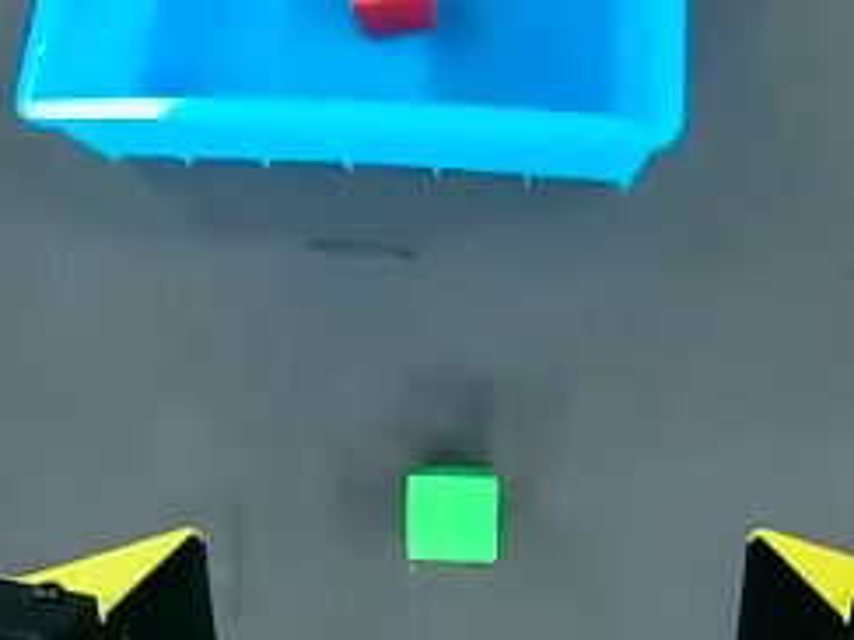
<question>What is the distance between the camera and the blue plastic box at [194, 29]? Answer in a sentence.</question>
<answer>The camera sees the blue plastic box at [194, 29] at a depth of 28.7 cm.</answer>
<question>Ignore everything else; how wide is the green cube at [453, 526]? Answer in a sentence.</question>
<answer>The span of the green cube at [453, 526] from edge to edge is 3.0 cm.</answer>
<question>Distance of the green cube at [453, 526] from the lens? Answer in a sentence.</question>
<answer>The depth of the green cube at [453, 526] is 23.3 cm.</answer>
